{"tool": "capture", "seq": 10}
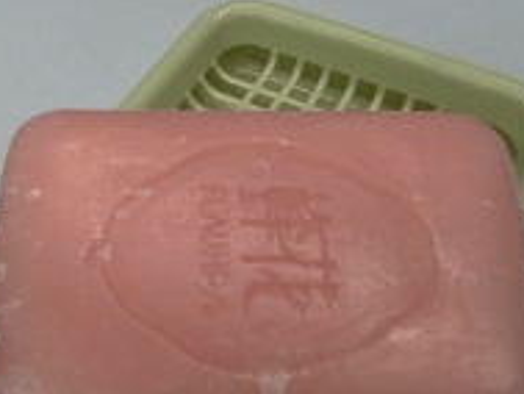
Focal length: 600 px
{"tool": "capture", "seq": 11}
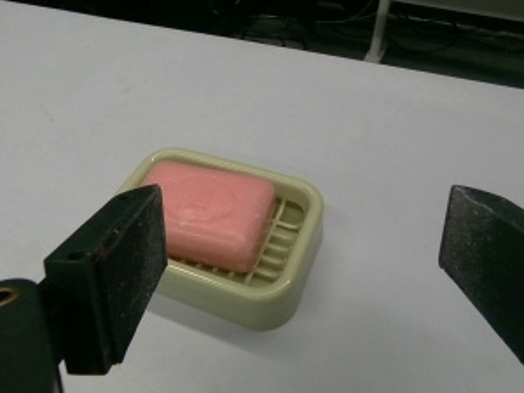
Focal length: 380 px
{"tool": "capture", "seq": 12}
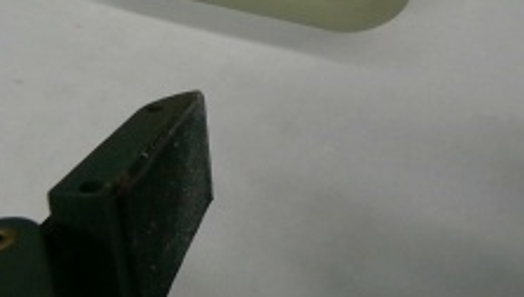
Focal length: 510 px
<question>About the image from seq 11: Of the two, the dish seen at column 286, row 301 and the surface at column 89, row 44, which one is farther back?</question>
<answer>the surface at column 89, row 44</answer>
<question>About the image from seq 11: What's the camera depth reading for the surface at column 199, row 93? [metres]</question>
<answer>0.354 m</answer>
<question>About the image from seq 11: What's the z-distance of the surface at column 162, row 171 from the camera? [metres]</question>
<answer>0.224 m</answer>
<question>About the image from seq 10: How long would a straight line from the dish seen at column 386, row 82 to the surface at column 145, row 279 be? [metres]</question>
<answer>0.148 m</answer>
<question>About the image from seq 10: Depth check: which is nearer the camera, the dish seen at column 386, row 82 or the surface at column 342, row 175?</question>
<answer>the surface at column 342, row 175</answer>
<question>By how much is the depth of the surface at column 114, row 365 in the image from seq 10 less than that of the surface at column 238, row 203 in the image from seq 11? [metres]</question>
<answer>0.137 m</answer>
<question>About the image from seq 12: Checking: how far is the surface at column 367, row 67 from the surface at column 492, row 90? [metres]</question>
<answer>0.038 m</answer>
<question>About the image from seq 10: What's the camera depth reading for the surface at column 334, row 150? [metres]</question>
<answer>0.087 m</answer>
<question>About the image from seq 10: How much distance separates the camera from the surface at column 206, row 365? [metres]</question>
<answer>0.070 m</answer>
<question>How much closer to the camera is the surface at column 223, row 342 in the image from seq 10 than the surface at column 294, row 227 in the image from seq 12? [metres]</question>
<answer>0.063 m</answer>
